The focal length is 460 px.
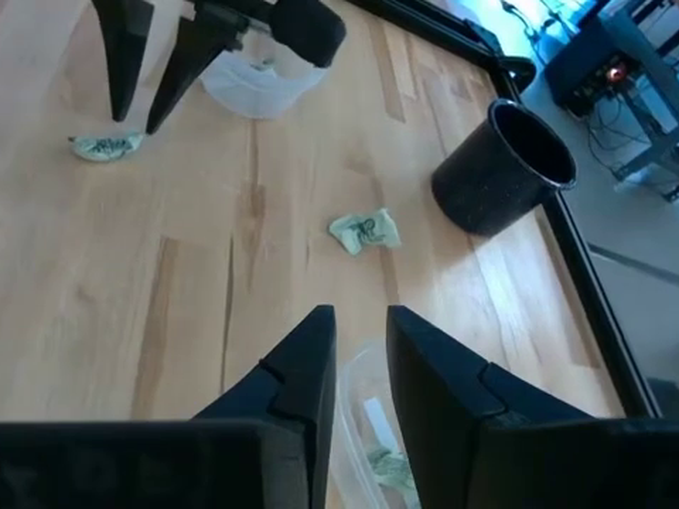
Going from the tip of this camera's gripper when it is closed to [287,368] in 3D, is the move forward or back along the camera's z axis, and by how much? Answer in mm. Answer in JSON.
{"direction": "back", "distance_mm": 36}

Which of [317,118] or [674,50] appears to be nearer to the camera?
[317,118]

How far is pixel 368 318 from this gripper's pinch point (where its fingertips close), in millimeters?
216

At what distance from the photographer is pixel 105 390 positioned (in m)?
0.220

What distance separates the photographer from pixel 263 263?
1.000 ft

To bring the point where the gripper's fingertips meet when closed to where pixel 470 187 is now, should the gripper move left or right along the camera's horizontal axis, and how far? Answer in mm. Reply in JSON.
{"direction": "right", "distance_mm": 107}

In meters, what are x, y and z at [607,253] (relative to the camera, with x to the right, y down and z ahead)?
(1.437, -0.004, 2.501)

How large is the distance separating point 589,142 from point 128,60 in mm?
3573

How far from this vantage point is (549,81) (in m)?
3.373

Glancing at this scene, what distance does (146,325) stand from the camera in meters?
0.246

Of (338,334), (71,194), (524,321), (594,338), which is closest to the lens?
(71,194)

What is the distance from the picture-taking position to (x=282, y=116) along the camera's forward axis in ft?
1.293

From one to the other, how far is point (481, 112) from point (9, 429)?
0.626m

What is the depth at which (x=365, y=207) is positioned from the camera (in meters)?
0.385

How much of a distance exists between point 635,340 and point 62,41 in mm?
2475

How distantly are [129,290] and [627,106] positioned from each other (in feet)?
12.915

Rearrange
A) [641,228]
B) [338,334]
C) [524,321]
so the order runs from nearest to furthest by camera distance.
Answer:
[338,334] < [524,321] < [641,228]

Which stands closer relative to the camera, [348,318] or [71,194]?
[71,194]

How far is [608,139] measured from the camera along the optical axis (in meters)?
3.340

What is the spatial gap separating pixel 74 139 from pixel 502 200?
0.329 m

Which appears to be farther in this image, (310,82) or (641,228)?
(641,228)

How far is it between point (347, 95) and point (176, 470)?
461 millimetres

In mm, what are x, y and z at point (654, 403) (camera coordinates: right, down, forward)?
(273, 130, 404)

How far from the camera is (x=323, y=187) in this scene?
37.2 cm

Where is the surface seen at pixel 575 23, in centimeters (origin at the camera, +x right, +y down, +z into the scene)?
(185.4, -182.2, 364.6)

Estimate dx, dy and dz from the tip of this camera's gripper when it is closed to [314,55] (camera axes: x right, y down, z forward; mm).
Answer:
(-21, -124, 135)

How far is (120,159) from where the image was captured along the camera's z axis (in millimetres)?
293
